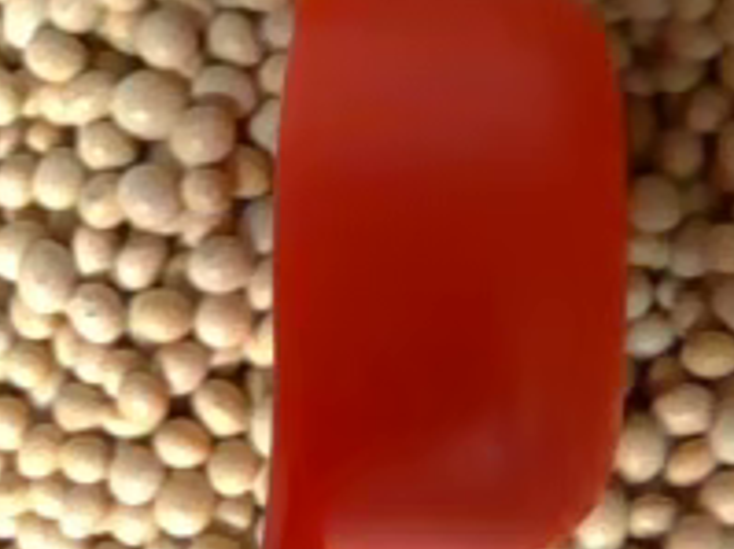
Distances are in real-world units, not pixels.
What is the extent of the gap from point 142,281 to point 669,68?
0.063 metres

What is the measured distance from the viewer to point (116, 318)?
0.139 meters

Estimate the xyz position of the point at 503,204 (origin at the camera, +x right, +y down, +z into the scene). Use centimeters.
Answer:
(1.1, -0.6, 10.3)

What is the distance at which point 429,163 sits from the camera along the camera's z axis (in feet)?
0.336

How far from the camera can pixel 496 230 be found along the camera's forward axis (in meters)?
0.102

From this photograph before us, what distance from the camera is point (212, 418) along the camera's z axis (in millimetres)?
138

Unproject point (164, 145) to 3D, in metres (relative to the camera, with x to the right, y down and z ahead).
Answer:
(-0.024, -0.015, 0.137)

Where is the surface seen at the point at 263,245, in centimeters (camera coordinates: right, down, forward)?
(-1.2, -0.3, 13.7)

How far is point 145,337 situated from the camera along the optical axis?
0.138m

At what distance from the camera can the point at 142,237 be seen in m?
0.138

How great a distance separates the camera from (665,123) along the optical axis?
13.4 cm

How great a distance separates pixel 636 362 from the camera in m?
0.139

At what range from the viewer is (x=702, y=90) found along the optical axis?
133mm
